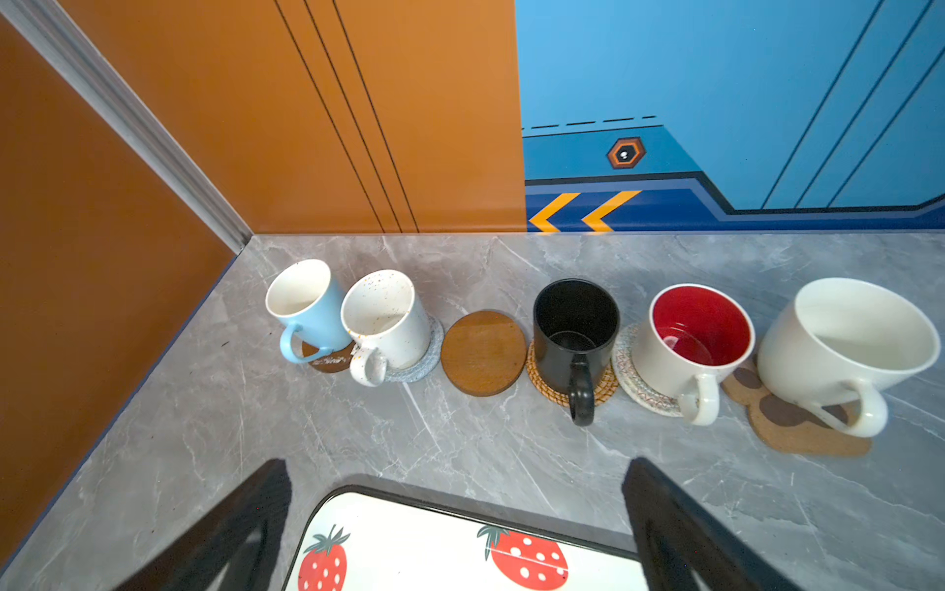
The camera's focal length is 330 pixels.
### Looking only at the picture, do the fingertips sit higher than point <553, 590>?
yes

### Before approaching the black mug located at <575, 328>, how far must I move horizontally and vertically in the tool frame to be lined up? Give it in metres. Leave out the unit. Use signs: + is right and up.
(0.142, -0.135)

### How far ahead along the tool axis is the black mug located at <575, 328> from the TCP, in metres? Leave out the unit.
0.273

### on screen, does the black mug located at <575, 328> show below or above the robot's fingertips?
above

